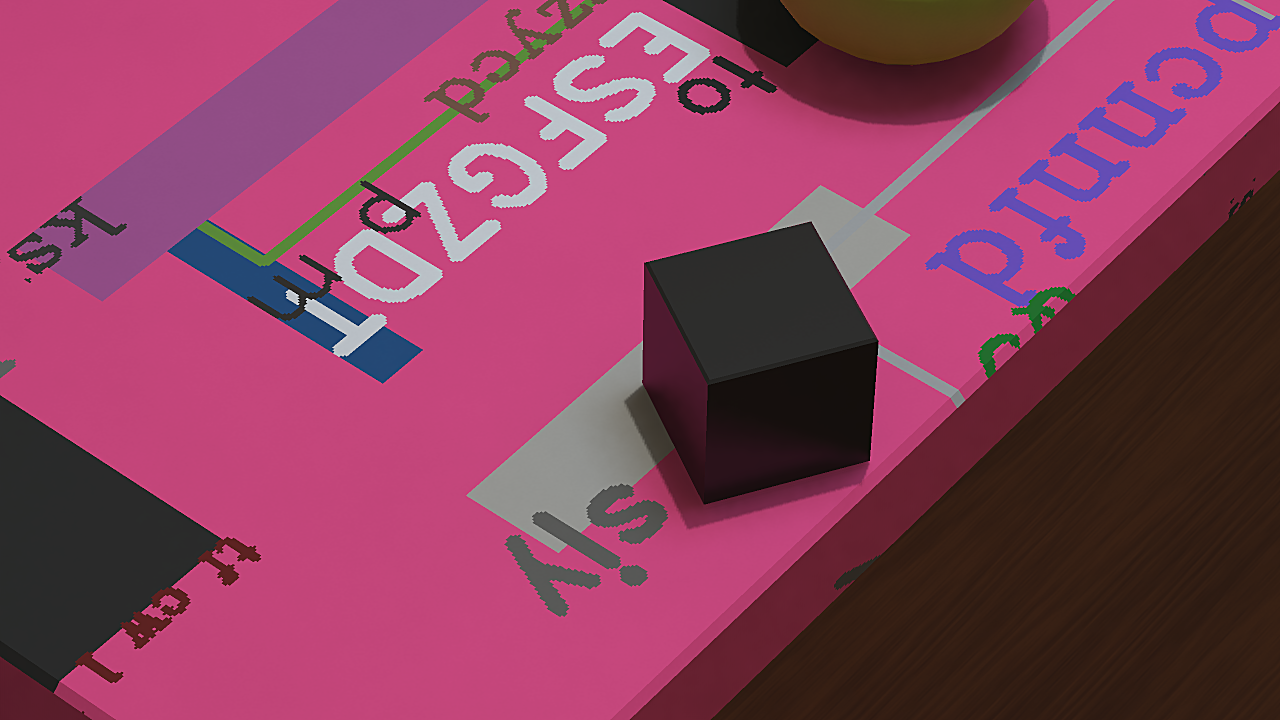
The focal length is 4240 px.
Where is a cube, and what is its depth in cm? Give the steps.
Location: (758, 362)
Edge pixels: (729, 242), (791, 481)
Apparent size = √((791 - 729)² + (481 - 242)²) = 247 px
Real size ≈ 5.3 cm
Distance = focal length · real size / apparent size = 4240 · 5.3 / 247 = 91.0 cm
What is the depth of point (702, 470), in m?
0.893
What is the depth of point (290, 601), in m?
0.880
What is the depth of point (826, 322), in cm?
88.4
